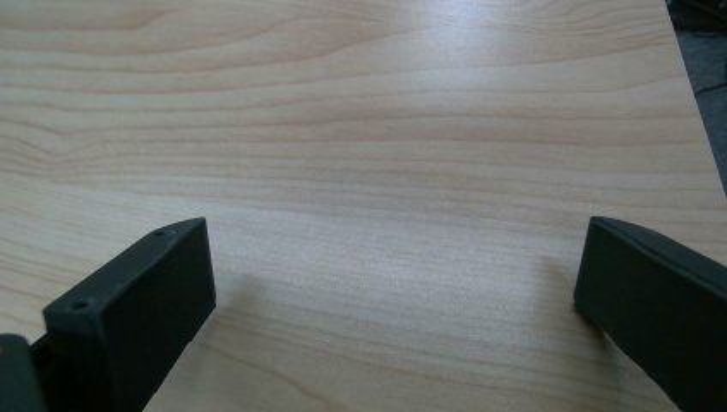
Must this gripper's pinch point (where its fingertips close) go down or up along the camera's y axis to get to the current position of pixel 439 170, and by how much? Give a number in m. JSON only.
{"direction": "up", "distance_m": 0.020}

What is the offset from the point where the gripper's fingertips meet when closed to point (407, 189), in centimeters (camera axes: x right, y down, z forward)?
(0.5, -1.4, 0.2)

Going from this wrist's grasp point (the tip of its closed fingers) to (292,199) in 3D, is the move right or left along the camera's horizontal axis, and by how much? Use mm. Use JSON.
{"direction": "left", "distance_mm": 30}

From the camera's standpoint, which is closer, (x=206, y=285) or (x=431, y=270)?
(x=206, y=285)

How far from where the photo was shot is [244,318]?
0.099m

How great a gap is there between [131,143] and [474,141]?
0.379 feet

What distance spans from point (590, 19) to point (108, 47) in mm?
191

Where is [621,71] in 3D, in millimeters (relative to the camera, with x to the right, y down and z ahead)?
(92, -48, 131)

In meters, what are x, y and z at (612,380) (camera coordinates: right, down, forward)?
(0.060, 0.042, 0.089)

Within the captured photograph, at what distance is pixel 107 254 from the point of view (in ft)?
0.357

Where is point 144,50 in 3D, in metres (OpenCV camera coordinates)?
(-0.086, -0.062, 0.147)

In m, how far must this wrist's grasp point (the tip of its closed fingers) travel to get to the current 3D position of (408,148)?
0.029

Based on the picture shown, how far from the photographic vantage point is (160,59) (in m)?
0.144

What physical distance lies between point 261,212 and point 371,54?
74mm

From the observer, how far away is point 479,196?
11.2 cm

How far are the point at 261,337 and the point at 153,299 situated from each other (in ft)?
0.125

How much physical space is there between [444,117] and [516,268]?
0.180ft

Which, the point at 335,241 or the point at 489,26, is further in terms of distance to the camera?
the point at 489,26

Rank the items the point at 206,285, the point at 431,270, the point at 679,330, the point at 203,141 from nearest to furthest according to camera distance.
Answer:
the point at 679,330 → the point at 206,285 → the point at 431,270 → the point at 203,141

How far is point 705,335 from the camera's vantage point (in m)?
0.058

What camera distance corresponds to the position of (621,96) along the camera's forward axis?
12.6cm

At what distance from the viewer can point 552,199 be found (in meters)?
0.110

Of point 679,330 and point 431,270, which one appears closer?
point 679,330

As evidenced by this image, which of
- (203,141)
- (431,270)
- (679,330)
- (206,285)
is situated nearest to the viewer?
(679,330)

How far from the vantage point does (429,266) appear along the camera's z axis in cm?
10.3

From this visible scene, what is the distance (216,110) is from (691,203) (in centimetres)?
15.3

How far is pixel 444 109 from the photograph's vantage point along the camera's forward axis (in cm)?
12.7
